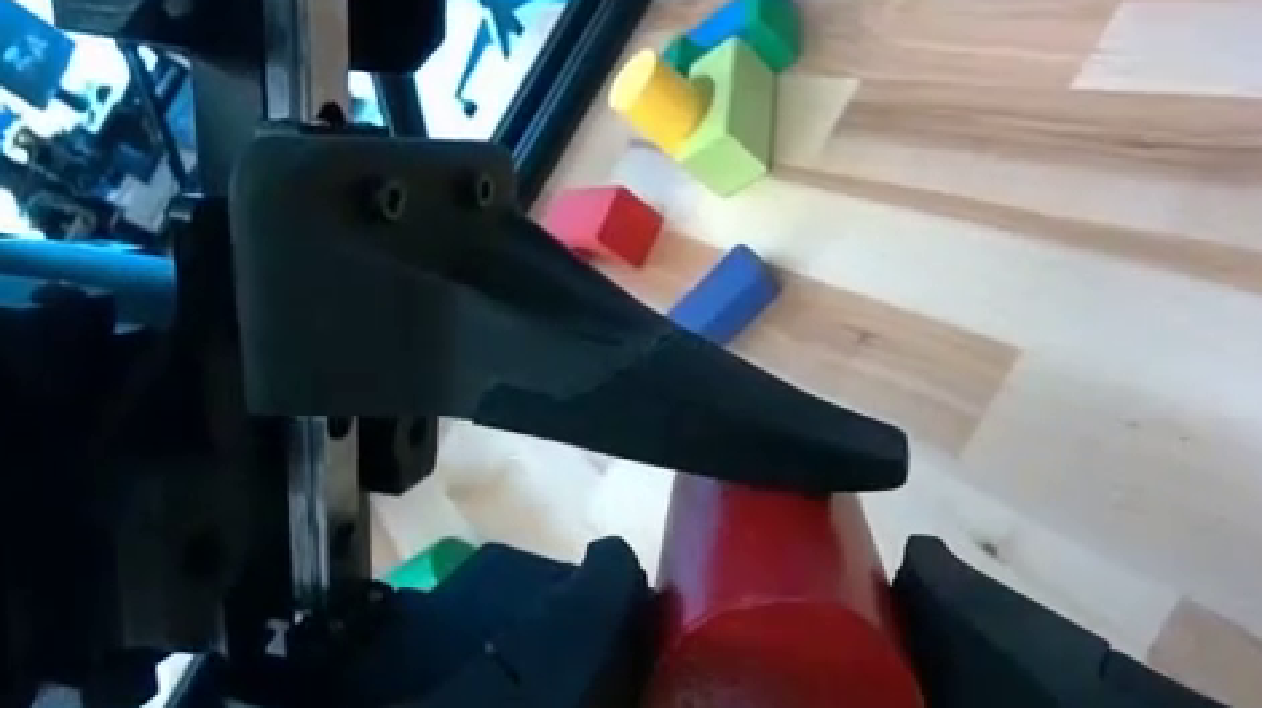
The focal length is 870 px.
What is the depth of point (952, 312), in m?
0.279
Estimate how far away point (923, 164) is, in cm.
31.3
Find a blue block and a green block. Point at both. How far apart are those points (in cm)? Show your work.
Blue block: at (719, 307), depth ≈ 34.2 cm
Green block: at (724, 148), depth ≈ 36.9 cm
Difference across the image ≈ 7.1 cm
Depth difference = 36.9 − 34.2 = 2.7 cm
Total distance = √(difference across the image² + depth difference²) = √(7.1² + 2.7²) = 7.6 cm
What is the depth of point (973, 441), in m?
0.255
